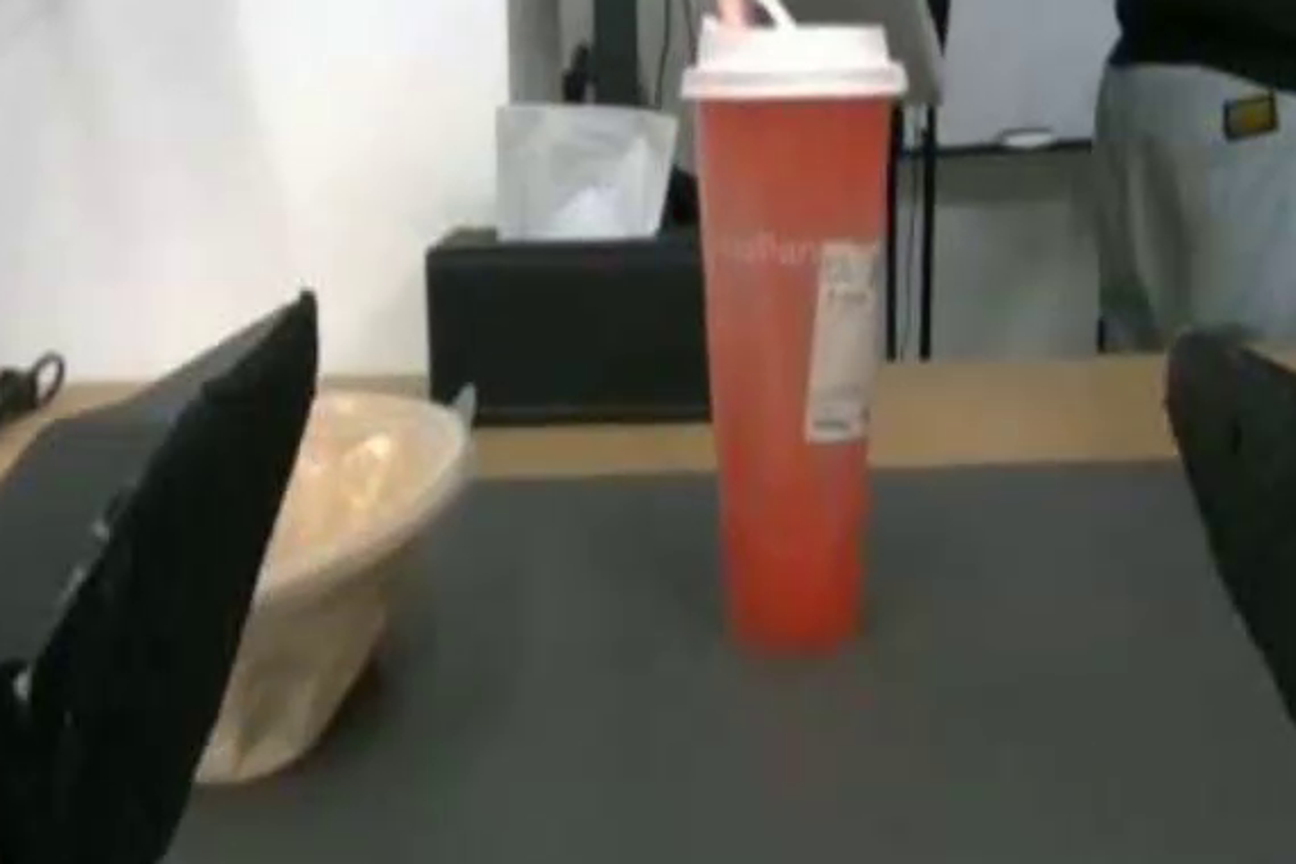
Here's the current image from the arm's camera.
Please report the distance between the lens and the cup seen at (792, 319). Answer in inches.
16.8in
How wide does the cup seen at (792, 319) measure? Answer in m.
0.070m
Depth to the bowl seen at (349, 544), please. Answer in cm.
35.4cm
